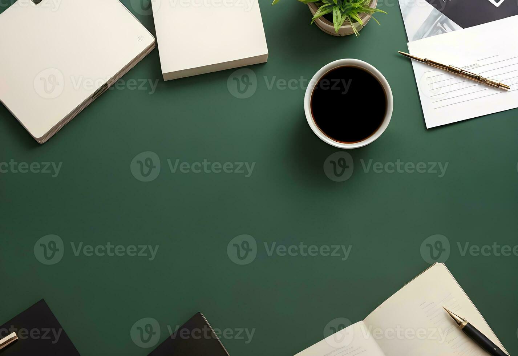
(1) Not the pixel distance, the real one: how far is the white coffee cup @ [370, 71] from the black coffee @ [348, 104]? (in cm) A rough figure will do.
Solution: 4
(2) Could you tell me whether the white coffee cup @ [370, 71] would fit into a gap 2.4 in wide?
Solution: no
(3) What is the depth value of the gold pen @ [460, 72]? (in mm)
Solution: 652
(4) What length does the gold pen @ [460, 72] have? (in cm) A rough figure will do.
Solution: 13
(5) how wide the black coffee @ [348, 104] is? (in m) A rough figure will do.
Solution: 0.08
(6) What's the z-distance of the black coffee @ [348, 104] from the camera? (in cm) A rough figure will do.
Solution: 61
